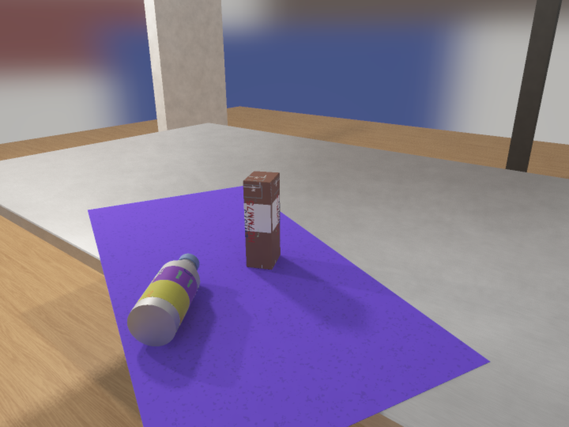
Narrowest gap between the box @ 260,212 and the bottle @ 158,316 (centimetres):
7.3
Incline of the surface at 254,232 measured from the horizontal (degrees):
90
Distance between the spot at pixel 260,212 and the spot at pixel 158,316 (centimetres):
21.4
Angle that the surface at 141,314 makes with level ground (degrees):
90
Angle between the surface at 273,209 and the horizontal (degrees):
90
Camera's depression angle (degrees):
21
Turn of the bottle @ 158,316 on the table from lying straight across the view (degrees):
85
